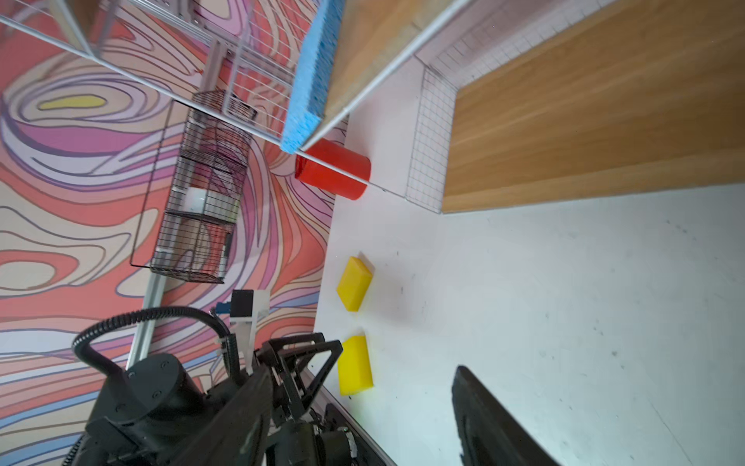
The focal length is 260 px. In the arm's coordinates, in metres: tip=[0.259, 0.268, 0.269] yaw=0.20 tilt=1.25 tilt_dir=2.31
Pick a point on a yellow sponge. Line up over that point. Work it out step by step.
Yellow sponge: pixel (355, 374)
Spot straight below the gripper: (607, 377)
Error right in the picture ≈ -0.355 m
Error up in the picture ≈ 0.007 m
Picture right, in the arm's axes = (cos(yaw), sin(yaw)) = (cos(0.20), sin(0.20)) = (0.980, 0.199)
Picture up, in the arm's axes = (-sin(yaw), cos(yaw)) = (-0.199, 0.980)
Move = error right × picture right + error up × picture up = -0.355 × (0.980, 0.199) + 0.007 × (-0.199, 0.980) = (-0.349, -0.064) m
Goal = tip + move = (0.259, 0.268) + (-0.349, -0.064) = (-0.090, 0.204) m
Distance to move = √((-0.349)² + (-0.064)²) = 0.355 m
Lined up before moving (within 0.02 m)? 0.355 ≥ 0.02, so no
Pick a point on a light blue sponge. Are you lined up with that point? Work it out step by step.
Light blue sponge: pixel (309, 96)
Spot straight below the gripper: (607, 377)
Error right in the picture ≈ -0.041 m
Error up in the picture ≈ 0.183 m
Picture right, in the arm's axes = (cos(yaw), sin(yaw)) = (cos(0.20), sin(0.20)) = (0.980, 0.199)
Picture up, in the arm's axes = (-sin(yaw), cos(yaw)) = (-0.199, 0.980)
Move = error right × picture right + error up × picture up = -0.041 × (0.980, 0.199) + 0.183 × (-0.199, 0.980) = (-0.077, 0.171) m
Goal = tip + move = (0.259, 0.268) + (-0.077, 0.171) = (0.182, 0.439) m
Distance to move = √((-0.077)² + 0.171²) = 0.188 m
Lined up (within 0.02 m)? 0.188 ≥ 0.02, so no
